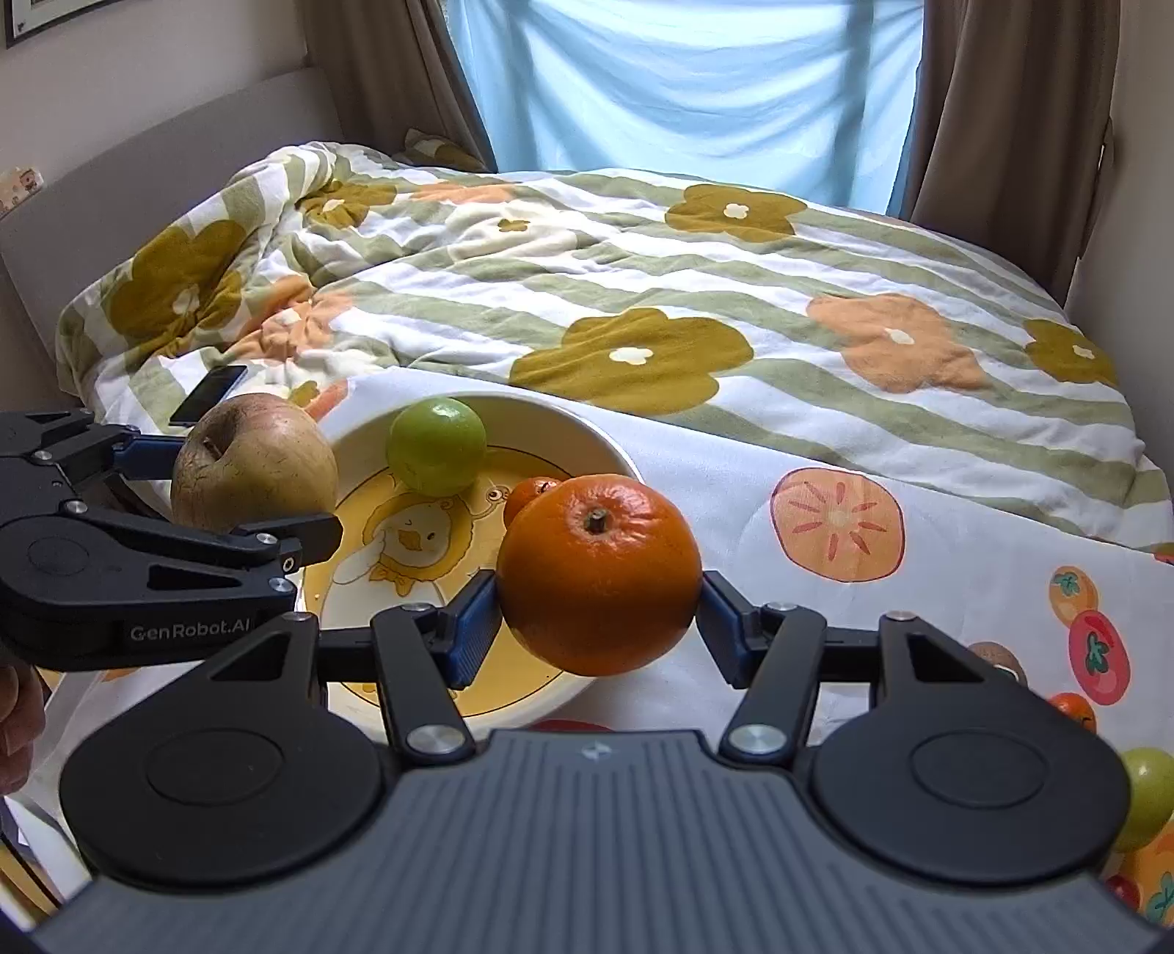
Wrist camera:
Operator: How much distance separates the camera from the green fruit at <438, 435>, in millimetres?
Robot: 262 mm.
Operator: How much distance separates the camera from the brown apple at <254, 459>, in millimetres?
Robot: 162 mm.
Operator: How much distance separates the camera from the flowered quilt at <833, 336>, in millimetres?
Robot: 700 mm.
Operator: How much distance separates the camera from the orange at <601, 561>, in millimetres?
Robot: 117 mm.
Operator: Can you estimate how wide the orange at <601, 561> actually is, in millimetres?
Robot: 47 mm.
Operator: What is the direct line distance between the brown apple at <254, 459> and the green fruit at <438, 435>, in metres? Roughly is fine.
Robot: 0.11 m.
